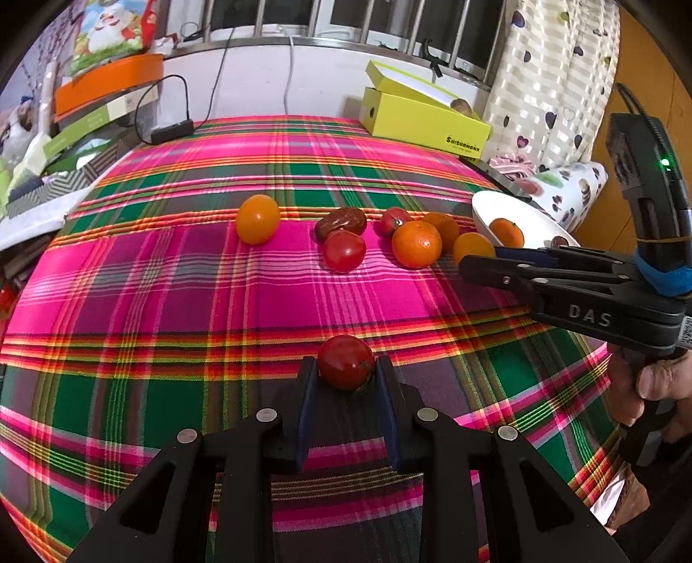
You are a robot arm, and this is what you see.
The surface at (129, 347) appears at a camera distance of 11.5 centimetres.
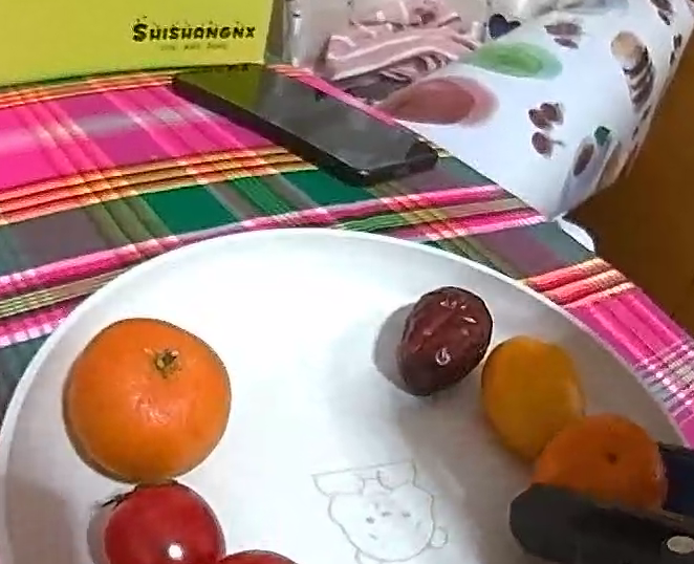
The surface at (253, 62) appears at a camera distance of 47.2 centimetres.
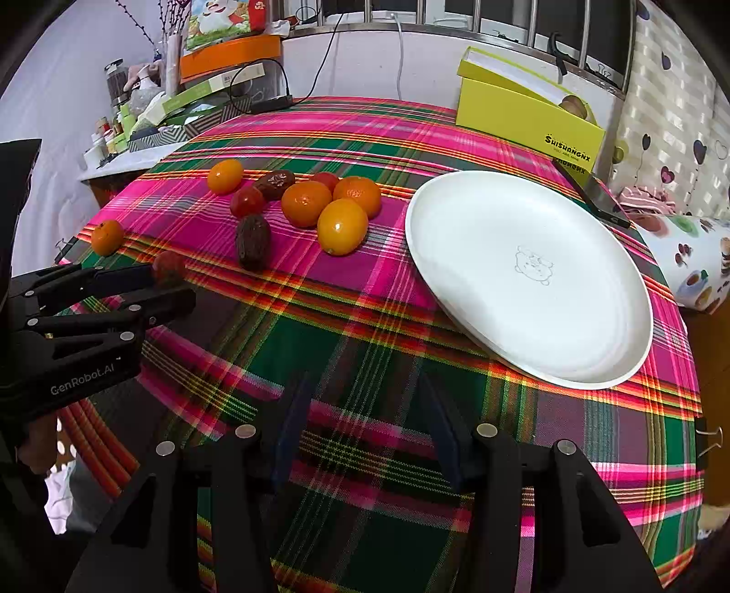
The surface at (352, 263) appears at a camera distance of 17.5 centimetres.
